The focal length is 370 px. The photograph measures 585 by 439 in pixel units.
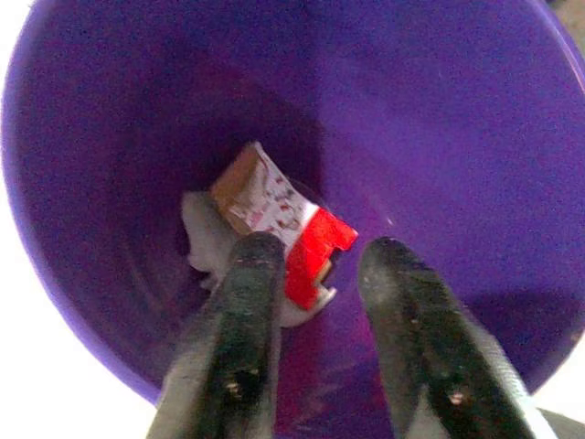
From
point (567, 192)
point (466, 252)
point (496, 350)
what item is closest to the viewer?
point (496, 350)

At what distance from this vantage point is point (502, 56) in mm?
235

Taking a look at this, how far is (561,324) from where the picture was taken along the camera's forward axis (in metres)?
0.184

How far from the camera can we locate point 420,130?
32.0cm

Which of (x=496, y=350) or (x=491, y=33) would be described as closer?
(x=496, y=350)

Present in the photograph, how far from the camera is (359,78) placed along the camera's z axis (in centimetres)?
32.4

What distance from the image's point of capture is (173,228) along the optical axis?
0.343 m

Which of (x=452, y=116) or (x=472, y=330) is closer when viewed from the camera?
(x=472, y=330)

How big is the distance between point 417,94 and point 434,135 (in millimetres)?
37

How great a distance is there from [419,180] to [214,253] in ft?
0.713

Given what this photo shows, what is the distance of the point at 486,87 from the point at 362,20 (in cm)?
10.1

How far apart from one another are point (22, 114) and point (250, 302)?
0.117 m

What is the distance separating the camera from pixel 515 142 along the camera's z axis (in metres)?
0.249

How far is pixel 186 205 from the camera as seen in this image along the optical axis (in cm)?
37.4

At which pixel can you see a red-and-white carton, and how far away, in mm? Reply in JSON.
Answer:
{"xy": [292, 230], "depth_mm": 447}

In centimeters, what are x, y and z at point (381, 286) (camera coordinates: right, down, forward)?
(2.0, 1.5, 8.4)

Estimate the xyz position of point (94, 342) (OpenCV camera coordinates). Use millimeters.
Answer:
(-59, 37, 110)

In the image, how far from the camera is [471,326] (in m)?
0.063
